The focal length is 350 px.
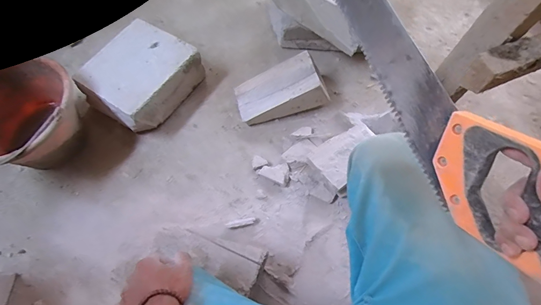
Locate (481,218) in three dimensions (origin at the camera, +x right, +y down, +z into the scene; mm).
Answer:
(212, 67, 347)

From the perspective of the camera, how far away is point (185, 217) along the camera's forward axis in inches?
28.99

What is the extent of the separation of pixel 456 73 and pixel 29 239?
0.884 m

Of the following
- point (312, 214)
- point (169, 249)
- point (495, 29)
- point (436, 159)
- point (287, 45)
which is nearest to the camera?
point (436, 159)

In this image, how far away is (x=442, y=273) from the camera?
0.367 m

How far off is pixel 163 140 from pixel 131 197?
151 millimetres

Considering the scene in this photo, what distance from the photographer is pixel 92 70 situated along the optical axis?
79.4cm

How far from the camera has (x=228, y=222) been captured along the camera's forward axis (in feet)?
2.378

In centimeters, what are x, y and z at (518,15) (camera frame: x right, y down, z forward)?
(31.4, -17.4, 43.7)

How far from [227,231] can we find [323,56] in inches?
19.98

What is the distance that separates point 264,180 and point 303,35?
1.262ft

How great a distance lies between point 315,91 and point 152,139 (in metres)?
0.400

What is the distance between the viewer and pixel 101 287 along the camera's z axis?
0.682 metres

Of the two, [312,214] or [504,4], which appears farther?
[312,214]

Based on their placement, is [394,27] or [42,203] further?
[42,203]

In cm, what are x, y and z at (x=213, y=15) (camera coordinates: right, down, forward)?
(-16.5, -39.5, 99.8)

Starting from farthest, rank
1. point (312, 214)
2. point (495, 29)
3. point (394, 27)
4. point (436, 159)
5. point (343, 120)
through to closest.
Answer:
point (343, 120) → point (312, 214) → point (495, 29) → point (394, 27) → point (436, 159)

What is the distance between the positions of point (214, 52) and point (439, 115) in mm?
684

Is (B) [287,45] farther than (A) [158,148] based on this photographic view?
Yes

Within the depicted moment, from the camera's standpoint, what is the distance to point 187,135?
32.38 inches

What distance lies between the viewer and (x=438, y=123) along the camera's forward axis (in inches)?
15.00

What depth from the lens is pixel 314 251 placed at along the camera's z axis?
2.286 ft

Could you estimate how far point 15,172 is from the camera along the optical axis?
80.0 centimetres
